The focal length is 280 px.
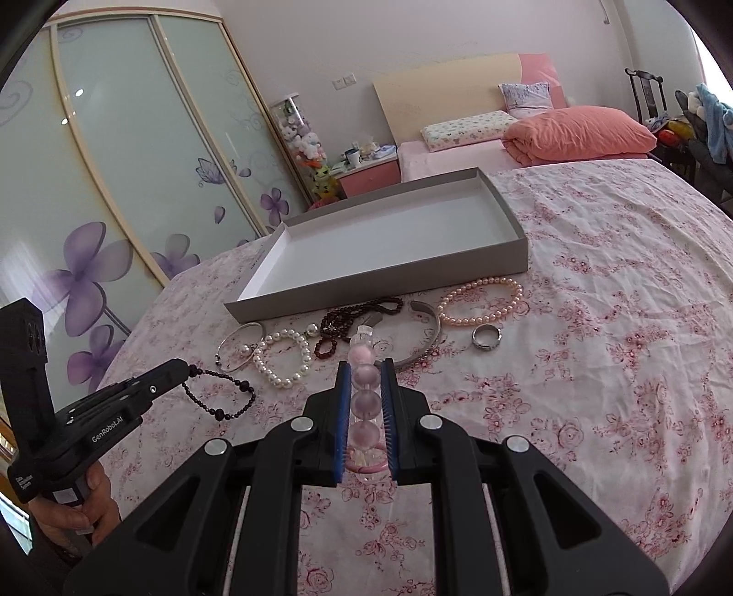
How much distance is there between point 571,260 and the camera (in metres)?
0.207

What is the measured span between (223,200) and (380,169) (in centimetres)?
106.6

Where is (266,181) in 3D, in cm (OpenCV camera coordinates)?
(-70.5, -82.3, 179.7)

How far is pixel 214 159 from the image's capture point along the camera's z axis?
1.333m

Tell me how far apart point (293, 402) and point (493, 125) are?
1.875 meters

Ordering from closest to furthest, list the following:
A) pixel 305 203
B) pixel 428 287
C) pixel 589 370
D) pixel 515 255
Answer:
pixel 589 370, pixel 515 255, pixel 428 287, pixel 305 203

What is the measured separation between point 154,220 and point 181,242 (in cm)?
17.8

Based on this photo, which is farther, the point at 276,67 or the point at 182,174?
the point at 276,67

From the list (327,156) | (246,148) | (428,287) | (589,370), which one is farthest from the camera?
(327,156)

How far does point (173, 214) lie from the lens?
1.054 m

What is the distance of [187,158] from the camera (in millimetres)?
1135

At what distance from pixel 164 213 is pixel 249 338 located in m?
1.133

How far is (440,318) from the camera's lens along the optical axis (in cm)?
21.9

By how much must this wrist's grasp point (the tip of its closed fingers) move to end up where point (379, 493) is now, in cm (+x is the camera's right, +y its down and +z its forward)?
(0.7, 7.7, 0.6)

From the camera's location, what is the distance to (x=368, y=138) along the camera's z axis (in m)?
2.010

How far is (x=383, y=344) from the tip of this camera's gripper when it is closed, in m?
0.095

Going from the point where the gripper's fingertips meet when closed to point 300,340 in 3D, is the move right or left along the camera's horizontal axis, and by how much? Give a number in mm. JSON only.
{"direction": "left", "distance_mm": 62}

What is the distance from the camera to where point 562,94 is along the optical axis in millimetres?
1358

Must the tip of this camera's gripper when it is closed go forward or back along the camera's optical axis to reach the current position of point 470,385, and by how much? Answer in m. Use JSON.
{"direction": "forward", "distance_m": 0.039}

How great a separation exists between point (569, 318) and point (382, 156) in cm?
195.2

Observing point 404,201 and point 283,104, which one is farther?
point 283,104

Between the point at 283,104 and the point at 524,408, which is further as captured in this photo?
the point at 283,104

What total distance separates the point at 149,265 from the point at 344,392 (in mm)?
1136

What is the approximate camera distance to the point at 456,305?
0.225 metres

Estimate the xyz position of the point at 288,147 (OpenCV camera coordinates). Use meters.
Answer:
(-0.609, -1.180, 1.949)

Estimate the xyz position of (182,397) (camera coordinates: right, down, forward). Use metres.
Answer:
(-0.212, 0.116, 0.262)

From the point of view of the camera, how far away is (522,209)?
293 mm
